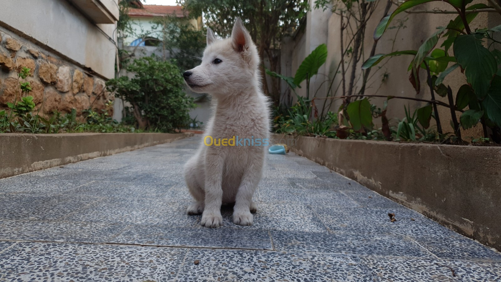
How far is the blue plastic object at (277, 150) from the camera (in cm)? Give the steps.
Endpoints: (268, 149), (285, 150)
Real size: about 10.4 cm
Size in the image = sqrt((285 - 268)^2 + (150 - 149)^2) = 17 px
Focal length: about 280 px
Distance = focal length * real size / size in the image = 280 * 10.4 / 17 = 171.3 cm
